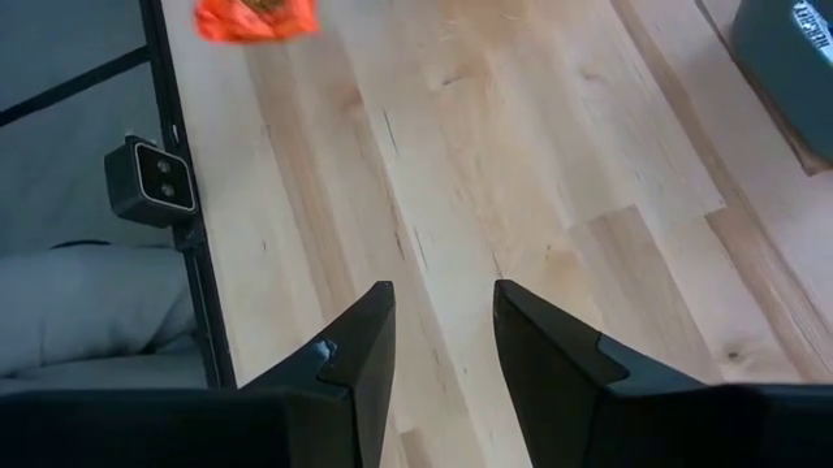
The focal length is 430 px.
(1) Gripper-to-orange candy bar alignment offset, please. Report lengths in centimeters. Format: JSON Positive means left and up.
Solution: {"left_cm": 11.0, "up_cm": 8.4}
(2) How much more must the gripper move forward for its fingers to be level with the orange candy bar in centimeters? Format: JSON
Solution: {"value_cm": 17.1}
